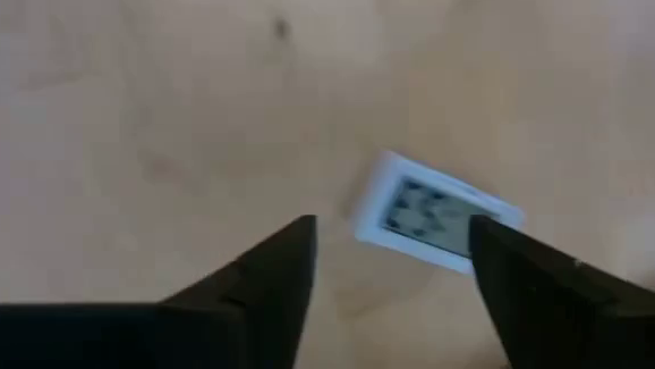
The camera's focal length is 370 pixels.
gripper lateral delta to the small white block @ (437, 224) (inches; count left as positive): -0.9
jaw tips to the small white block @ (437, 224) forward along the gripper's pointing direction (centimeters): 3.6
